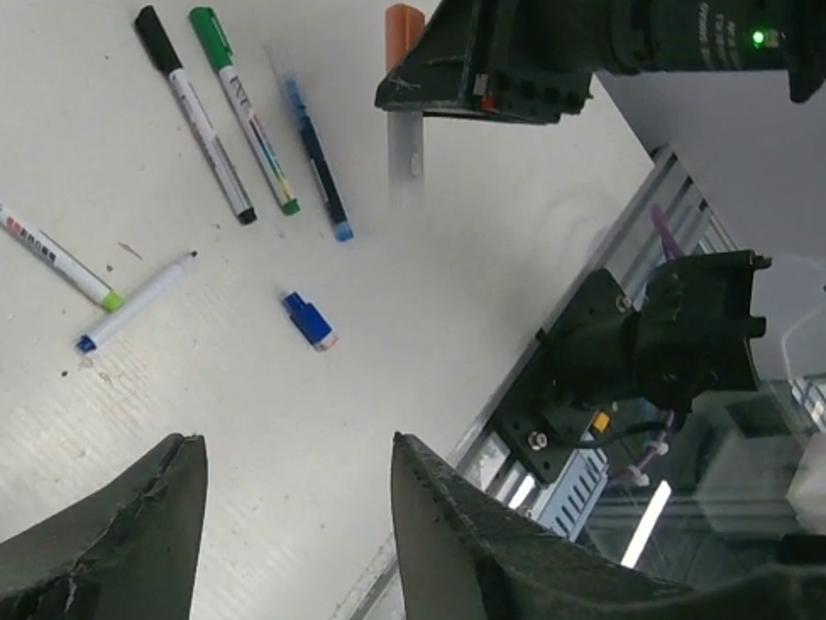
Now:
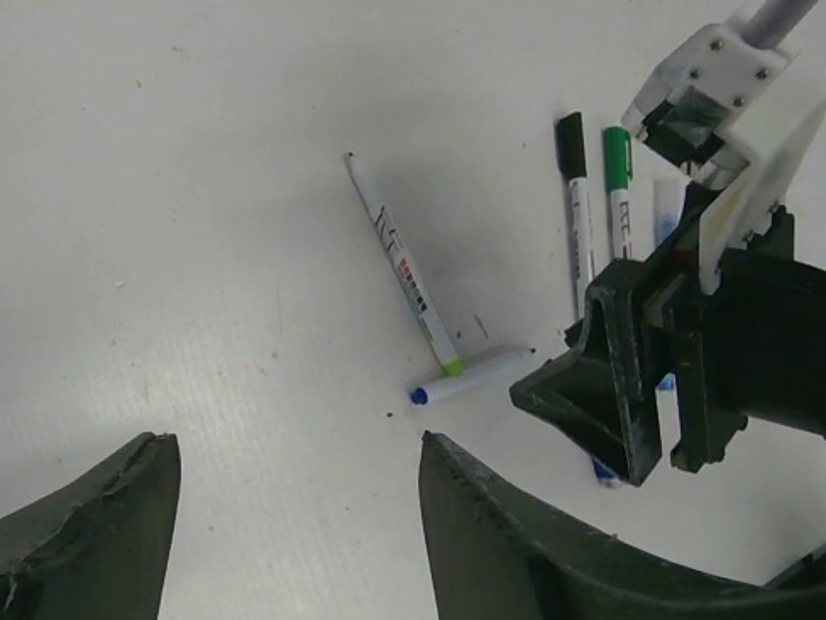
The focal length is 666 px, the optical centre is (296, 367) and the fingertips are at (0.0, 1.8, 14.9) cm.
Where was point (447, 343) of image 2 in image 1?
[93, 281]
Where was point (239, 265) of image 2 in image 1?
out of view
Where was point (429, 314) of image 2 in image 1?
[61, 261]
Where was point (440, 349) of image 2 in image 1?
[90, 290]
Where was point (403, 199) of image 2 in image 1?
out of view
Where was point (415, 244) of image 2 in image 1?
[19, 197]
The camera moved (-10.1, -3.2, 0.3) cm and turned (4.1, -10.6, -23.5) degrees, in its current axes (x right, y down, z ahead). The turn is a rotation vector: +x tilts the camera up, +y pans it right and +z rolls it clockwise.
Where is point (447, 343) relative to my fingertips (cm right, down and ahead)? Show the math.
Same point in image 1: (93, 281)
Lens distortion: small
With the camera's turn undone = (93, 281) rotated by (-4.1, 10.6, 23.5) degrees = (259, 284)
Disparity in x = 259 − 447 = -188 px
Pixels from centre = 259 − 296 = -37 px
Depth = (focal length × move right − pixels from centre × move ahead) / disparity = (666 × (-10.1) − (-37) × 0.3) / (-188) = (-6726.6 − (-11.1)) / (-188) = -6715.5 / (-188) = 35.7 cm
Right of the camera = (x − centre x) × depth / focal length = (447 − 296) × 35.7 / 666 = 8.1 cm
Down from the camera = (y − centre y) × depth / focal length = (343 − 367) × 35.7 / 666 = -1.3 cm
Offset = (right, down, depth) − fingertips = (8.1, -1.3, 35.7) − (0.0, 1.8, 14.9) = (8.1, -3.1, 20.8) cm
Between the fingers? no
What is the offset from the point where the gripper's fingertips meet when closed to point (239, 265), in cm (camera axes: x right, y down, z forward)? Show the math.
Same point in image 1: out of view, so can't triangulate
Depth ≈ 32.7 cm
Right of the camera = (x − centre x) × depth / focal length = (239 − 296) × 32.7 / 666 = -2.8 cm
Down from the camera = (y − centre y) × depth / focal length = (265 − 367) × 32.7 / 666 = -5.0 cm
Offset = (right, down, depth) − fingertips = (-2.8, -5.0, 32.7) − (0.0, 1.8, 14.9) = (-2.8, -6.8, 17.8) cm
Between the fingers? no
